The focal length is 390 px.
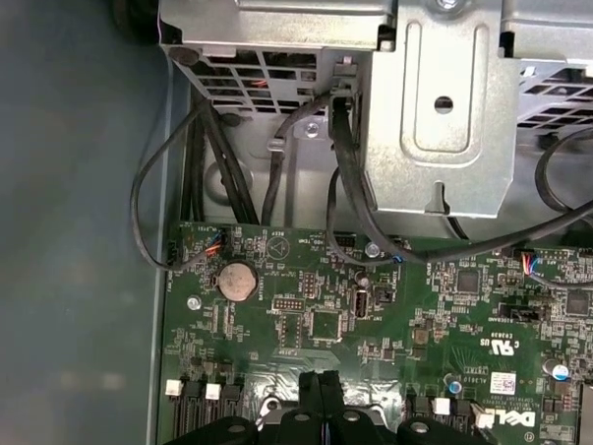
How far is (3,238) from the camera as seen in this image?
3.98 inches

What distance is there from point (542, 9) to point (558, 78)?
29mm

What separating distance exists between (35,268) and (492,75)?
154 mm

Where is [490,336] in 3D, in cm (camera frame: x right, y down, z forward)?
(10.3, 6.0, 20.6)

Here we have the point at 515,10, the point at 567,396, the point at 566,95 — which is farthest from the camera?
the point at 567,396

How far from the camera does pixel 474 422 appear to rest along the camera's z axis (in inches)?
7.74

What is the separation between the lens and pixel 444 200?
0.417ft

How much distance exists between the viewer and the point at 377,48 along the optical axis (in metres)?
0.133

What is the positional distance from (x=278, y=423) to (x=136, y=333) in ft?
0.363

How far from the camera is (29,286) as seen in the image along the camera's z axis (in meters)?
0.112

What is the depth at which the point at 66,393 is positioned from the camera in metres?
0.133

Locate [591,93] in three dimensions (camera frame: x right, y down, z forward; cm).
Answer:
(11.7, -5.1, 15.4)

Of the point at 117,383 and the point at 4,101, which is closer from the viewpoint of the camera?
the point at 4,101

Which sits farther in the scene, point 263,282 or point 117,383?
point 263,282

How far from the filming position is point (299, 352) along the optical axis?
0.210 metres

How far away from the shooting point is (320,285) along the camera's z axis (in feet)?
0.688

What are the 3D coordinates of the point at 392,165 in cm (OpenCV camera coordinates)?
(3.1, -1.8, 12.8)

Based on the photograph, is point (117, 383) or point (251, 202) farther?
point (251, 202)

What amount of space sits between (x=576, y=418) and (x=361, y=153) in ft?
0.630

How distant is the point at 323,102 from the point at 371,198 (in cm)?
6.8

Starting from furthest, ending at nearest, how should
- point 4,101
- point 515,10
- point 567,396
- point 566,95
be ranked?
point 567,396 → point 566,95 → point 515,10 → point 4,101

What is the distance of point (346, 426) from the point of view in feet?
0.326

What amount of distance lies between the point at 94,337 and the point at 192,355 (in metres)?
0.072
